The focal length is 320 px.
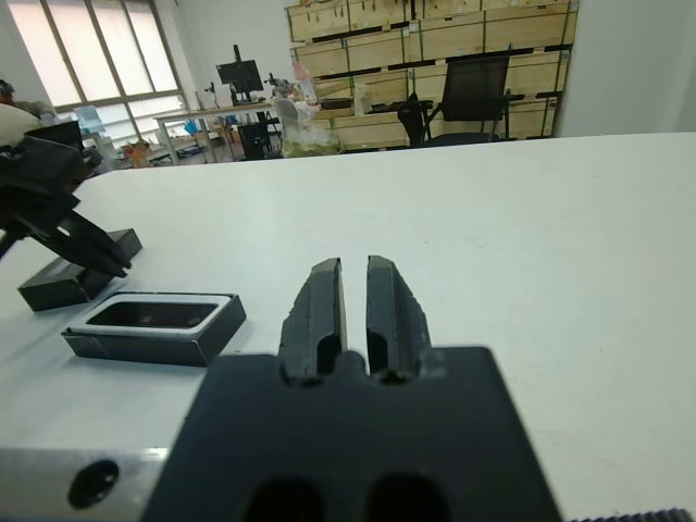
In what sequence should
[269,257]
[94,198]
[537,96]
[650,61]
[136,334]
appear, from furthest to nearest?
[537,96] > [650,61] > [94,198] > [269,257] > [136,334]

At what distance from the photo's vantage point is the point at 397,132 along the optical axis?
111.58 inches

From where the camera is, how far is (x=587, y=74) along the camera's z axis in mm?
2165

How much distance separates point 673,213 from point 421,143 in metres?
2.31

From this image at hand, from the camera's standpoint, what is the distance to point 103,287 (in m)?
0.30

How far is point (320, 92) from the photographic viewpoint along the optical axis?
297.7cm

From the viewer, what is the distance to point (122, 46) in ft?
12.45

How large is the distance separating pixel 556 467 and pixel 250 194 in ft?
1.73

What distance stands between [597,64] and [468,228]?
266.4 cm

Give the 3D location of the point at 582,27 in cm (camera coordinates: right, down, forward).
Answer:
(148.5, -167.3, 208.7)

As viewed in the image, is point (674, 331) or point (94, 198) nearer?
point (674, 331)

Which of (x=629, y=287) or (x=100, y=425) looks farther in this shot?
(x=629, y=287)

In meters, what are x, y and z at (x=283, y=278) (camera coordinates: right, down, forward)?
(-0.066, 0.000, 0.282)

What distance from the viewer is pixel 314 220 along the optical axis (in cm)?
39.9

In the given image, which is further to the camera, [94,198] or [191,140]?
[191,140]

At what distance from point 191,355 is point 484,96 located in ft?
8.56

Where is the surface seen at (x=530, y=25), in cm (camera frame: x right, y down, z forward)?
(123.3, -182.9, 228.7)

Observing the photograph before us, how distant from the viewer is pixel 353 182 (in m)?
0.53

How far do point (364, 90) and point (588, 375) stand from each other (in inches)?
124.79

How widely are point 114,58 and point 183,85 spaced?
774 millimetres

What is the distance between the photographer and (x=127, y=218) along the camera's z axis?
49.9cm

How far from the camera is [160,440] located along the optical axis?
0.16 metres

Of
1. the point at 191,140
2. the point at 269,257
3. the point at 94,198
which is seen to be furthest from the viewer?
the point at 191,140
